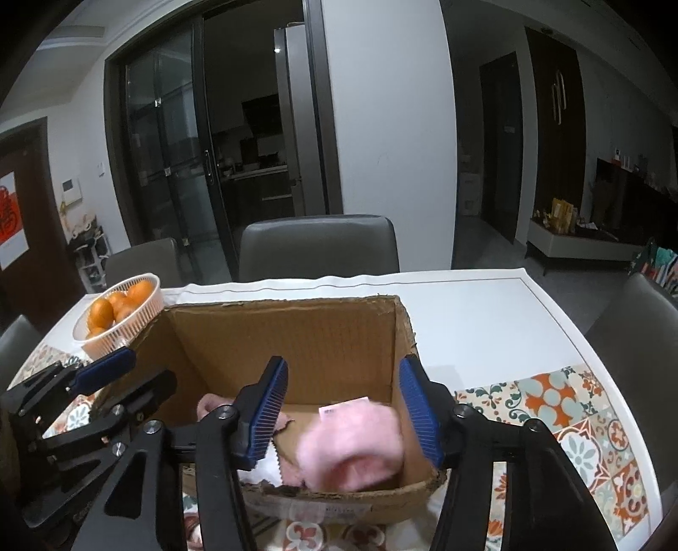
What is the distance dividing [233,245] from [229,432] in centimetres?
166.3

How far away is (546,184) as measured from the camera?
1.645 meters

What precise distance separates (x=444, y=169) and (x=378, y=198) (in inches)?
14.45

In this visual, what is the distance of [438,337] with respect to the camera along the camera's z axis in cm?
36.3

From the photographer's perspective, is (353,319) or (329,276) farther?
(329,276)

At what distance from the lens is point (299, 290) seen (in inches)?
19.99

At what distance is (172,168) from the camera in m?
1.247

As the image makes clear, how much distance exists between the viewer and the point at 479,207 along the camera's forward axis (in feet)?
9.727

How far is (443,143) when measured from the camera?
103.6cm

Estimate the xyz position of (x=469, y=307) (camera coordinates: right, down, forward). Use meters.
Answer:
(0.217, 0.026, 0.413)

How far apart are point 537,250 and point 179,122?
292.6 centimetres

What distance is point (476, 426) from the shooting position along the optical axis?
66 mm

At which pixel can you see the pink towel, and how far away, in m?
[352,449], 0.150 m

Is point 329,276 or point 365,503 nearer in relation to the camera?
point 365,503

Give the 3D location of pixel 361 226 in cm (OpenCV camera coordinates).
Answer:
(3.9, -13.6, 53.6)

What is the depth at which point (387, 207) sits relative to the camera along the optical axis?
124.0 centimetres

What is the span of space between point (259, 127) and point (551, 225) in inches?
135.41

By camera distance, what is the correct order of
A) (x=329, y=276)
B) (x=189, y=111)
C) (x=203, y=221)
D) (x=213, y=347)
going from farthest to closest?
(x=203, y=221)
(x=189, y=111)
(x=329, y=276)
(x=213, y=347)
